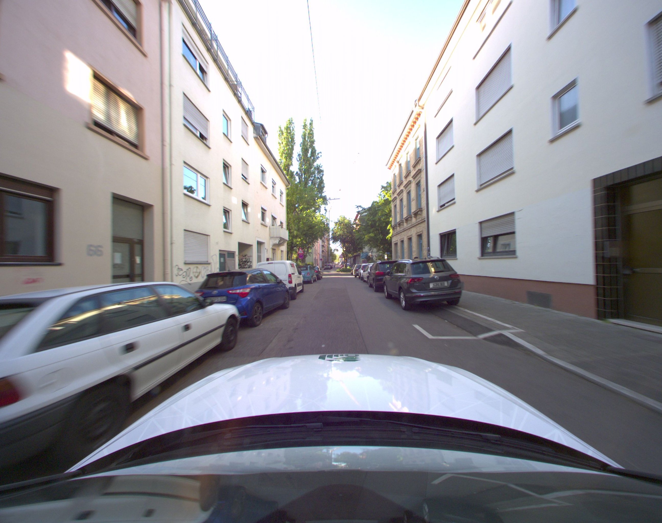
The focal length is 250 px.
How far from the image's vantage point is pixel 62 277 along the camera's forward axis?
5.54 metres

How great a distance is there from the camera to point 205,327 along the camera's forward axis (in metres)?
3.73

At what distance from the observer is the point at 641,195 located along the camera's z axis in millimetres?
5343

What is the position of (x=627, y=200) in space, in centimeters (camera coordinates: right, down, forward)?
(631, -126, 536)

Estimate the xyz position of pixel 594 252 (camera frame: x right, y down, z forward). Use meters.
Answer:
(5.77, -0.17, 5.51)

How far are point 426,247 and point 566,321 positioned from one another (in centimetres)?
1072

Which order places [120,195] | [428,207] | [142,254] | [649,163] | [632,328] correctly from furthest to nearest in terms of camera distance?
[428,207], [142,254], [120,195], [632,328], [649,163]

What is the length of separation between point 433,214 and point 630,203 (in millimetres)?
9606

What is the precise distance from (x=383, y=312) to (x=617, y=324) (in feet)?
16.6

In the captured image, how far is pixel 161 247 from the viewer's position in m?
8.56

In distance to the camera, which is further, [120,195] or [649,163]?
[120,195]

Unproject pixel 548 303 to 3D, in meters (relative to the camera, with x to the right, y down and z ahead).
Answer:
(5.86, 1.18, 6.81)

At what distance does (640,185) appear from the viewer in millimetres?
5403

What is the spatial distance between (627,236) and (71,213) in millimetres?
12524

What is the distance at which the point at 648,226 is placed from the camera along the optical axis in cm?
539

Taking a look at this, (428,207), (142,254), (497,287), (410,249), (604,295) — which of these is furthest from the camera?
(410,249)

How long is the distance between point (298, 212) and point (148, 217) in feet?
110

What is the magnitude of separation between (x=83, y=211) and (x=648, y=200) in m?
12.8

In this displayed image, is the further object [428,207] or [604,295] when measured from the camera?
[428,207]

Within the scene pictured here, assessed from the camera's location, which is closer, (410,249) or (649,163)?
(649,163)

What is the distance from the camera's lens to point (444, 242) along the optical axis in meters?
14.0

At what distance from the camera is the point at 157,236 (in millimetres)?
8440

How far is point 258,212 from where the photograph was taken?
768 inches
